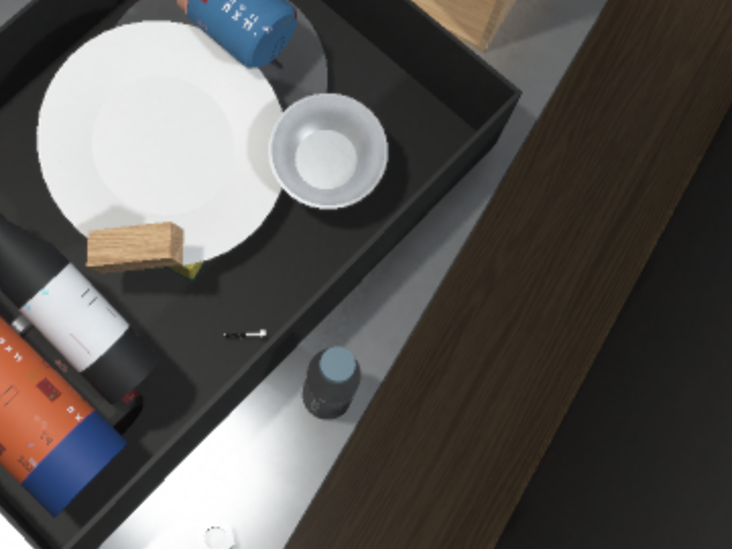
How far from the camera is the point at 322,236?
115.6cm

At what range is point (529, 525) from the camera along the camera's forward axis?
5.599ft

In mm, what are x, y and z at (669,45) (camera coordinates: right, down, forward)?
(565, -428, 2211)

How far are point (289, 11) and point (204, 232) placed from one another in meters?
0.22

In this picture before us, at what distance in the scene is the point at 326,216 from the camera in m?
1.16

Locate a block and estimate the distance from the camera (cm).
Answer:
(135,247), 101.6 cm

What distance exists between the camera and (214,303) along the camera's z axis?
1.12 meters

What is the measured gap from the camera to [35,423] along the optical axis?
925 millimetres

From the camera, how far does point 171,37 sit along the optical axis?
3.648ft

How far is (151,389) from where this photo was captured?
109.2 centimetres

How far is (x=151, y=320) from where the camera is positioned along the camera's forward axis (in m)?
1.11

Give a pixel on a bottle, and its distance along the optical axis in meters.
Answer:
[330,383], 0.997 meters

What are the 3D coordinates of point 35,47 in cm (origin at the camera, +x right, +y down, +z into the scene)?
(-33.3, -22.9, 113.4)
